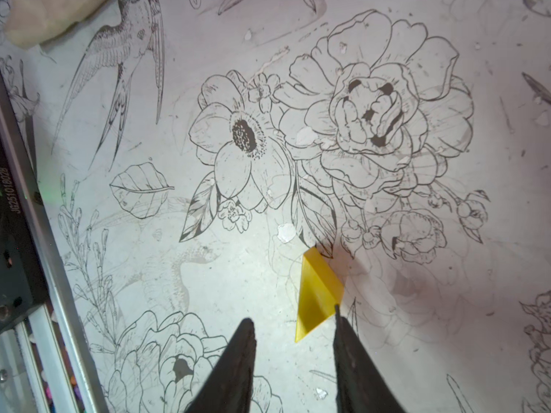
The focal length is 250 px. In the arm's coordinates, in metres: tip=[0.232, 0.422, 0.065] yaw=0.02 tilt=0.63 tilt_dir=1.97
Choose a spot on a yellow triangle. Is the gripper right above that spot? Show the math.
Yellow triangle: pixel (318, 295)
Spot straight below the gripper: (307, 312)
Gap right in the image ≈ 0.006 m
Gap up in the image ≈ 0.008 m
Image right, in the arm's axes = (cos(yaw), sin(yaw)) = (cos(0.02), sin(0.02)) = (1.000, 0.020)
Image up, in the arm's axes = (-sin(yaw), cos(yaw)) = (-0.020, 1.000)
Move = gap right × image right + gap up × image up = 0.006 × (1.000, 0.020) + 0.008 × (-0.020, 1.000) = (0.006, 0.008) m
New position = tip + move = (0.232, 0.422) + (0.006, 0.008) = (0.238, 0.430) m
Distance to move = √(0.006² + 0.008²) = 0.010 m
Lined up (within 0.02 m)? 0.010 < 0.02, so yes
